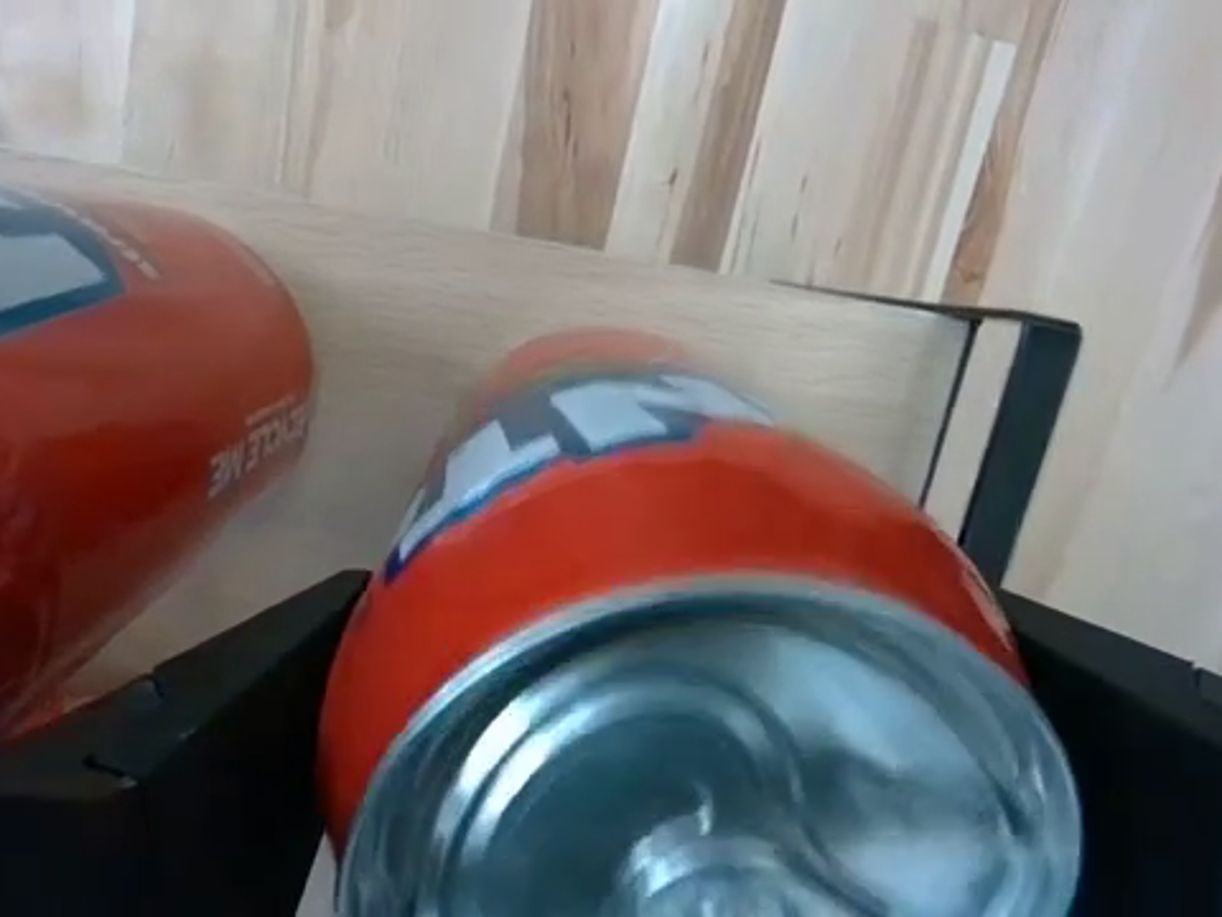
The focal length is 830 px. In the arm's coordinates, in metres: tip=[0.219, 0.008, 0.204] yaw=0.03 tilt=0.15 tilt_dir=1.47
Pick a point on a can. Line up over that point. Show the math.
Can: pixel (681, 711)
Where the gripper would land: (652, 609)
Error right in the picture ≈ -0.003 m
Error up in the picture ≈ 0.009 m (measured in the arm's xy plane; from this camera angle, the point appears below the landing spot)
Picture right, in the arm's axes = (cos(yaw), sin(yaw)) = (cos(0.03), sin(0.03)) = (1.000, 0.030)
Picture up, in the arm's axes = (-sin(yaw), cos(yaw)) = (-0.030, 1.000)
Move = error right × picture right + error up × picture up = -0.003 × (1.000, 0.030) + 0.009 × (-0.030, 1.000) = (-0.003, 0.009) m
Goal = tip + move = (0.219, 0.008) + (-0.003, 0.009) = (0.216, 0.017) m
Length of the move = √((-0.003)² + 0.009²) = 0.009 m
Lined up before moving (within 0.02 m)? 0.009 < 0.02, so yes
